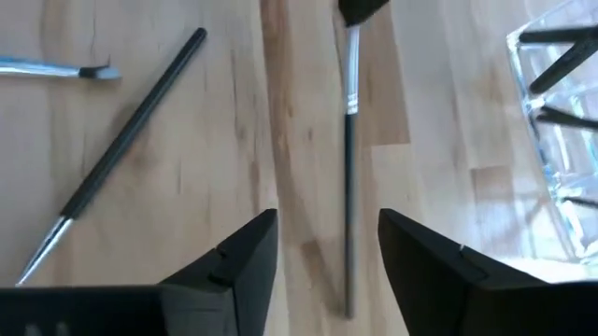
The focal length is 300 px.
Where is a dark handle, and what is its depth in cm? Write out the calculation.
Pixel: (94, 180)
Edge pixels: (67, 217), (204, 29)
Span in the image = √((204 - 67)² + (217 - 29)²) = 233 px
Real span ≈ 10.5 cm
Distance from the camera = focal length × real span / span in the image = 300 × 10.5 / 233 = 13.5 cm
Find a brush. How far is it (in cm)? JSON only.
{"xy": [353, 15], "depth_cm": 13.5}
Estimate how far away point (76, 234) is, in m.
0.123
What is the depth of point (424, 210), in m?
0.183
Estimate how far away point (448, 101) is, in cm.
20.3
